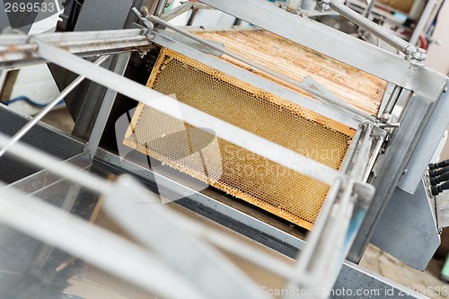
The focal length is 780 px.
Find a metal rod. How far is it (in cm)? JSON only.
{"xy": [250, 64], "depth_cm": 150.7}
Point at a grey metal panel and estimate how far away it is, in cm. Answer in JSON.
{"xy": [392, 167], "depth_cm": 151.2}
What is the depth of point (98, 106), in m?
1.607
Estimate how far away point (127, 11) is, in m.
1.547
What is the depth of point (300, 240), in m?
1.551
